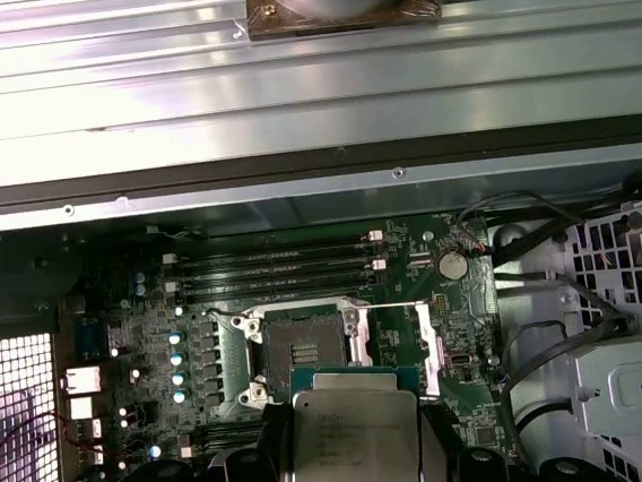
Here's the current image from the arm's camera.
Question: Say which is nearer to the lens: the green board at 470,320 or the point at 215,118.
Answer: the green board at 470,320

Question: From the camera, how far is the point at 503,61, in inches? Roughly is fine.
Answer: 14 inches

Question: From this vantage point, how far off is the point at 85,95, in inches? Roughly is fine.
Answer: 15 inches

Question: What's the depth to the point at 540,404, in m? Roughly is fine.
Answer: 0.32 metres

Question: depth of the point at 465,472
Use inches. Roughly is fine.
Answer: 4 inches

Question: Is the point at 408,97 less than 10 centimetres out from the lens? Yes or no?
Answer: no

